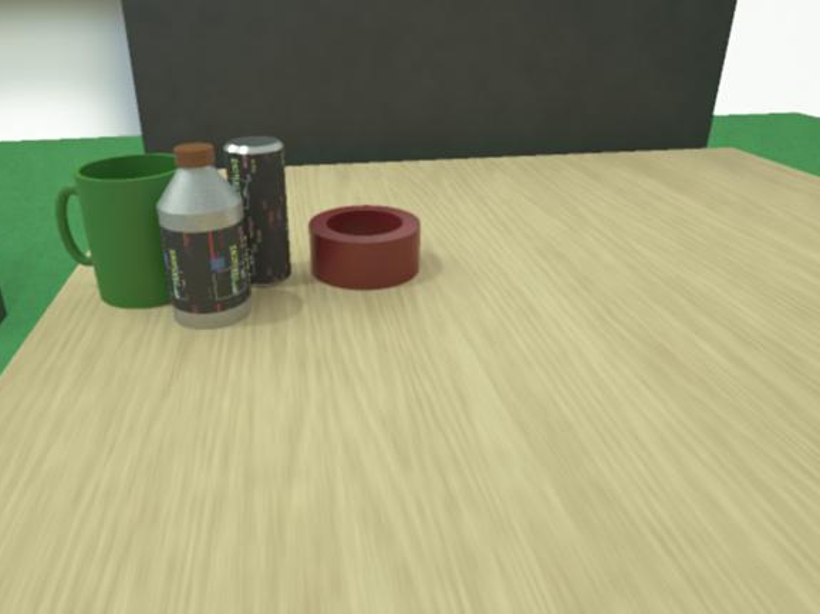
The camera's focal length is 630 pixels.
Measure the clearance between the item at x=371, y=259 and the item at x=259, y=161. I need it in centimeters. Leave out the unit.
2.0
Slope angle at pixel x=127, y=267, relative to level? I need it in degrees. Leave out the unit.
89
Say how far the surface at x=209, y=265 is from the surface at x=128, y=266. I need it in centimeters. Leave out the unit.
8.9
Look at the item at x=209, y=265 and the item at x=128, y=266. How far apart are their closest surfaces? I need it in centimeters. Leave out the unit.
0.5
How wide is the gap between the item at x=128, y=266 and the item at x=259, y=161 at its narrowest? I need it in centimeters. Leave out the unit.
3.2
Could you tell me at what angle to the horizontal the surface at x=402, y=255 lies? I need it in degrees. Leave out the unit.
90
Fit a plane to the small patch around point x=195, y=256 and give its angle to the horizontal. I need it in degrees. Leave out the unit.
90
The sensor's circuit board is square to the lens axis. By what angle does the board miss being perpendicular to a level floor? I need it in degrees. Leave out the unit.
27
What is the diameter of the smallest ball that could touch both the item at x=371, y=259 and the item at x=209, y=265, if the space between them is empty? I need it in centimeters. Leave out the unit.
7.4
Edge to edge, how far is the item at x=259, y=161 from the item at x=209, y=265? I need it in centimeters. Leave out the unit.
1.8
